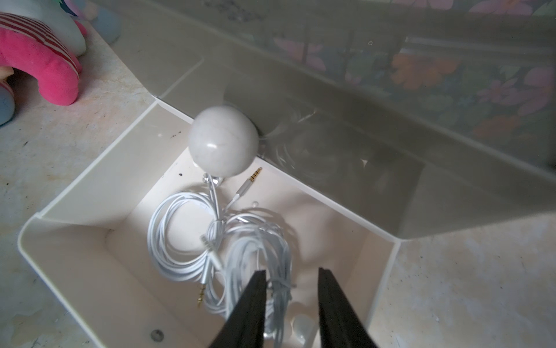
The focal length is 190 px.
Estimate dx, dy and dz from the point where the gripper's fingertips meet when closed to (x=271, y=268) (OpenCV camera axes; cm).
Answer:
(-1.1, 1.3, 3.8)

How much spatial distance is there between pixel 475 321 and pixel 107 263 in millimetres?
347

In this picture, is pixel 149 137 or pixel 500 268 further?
pixel 500 268

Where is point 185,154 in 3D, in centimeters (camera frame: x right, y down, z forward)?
(-10.0, -1.4, 19.1)

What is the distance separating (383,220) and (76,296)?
17.4 centimetres

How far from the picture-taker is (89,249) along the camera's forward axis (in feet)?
0.484

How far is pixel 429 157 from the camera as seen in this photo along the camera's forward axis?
0.048 metres

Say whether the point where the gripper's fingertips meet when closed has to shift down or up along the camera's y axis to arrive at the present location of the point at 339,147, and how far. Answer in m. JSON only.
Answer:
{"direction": "up", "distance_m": 0.057}

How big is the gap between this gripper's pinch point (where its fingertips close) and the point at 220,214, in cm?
8.6

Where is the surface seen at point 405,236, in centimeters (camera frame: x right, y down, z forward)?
(5.5, 2.9, 9.0)

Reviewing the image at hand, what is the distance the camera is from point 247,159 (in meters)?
0.083

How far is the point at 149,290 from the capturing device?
0.501 feet

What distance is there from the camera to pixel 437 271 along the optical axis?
0.221m

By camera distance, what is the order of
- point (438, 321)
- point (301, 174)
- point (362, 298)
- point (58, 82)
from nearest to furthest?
1. point (301, 174)
2. point (362, 298)
3. point (438, 321)
4. point (58, 82)

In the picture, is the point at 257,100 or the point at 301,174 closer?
the point at 257,100

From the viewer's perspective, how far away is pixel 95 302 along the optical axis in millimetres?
117

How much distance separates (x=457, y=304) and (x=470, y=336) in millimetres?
26

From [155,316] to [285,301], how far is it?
0.303 feet

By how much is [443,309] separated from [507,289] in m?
0.078

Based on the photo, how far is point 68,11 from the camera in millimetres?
416

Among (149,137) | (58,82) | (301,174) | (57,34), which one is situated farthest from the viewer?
(57,34)

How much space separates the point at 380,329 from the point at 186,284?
19.5 cm

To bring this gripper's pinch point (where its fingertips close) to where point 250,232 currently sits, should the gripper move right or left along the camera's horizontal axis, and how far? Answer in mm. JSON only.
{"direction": "left", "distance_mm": 29}

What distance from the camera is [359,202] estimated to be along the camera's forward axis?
0.280ft

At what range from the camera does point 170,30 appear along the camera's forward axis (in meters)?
0.064

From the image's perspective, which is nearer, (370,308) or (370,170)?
(370,170)

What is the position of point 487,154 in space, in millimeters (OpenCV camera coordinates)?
(41, -3, 40)
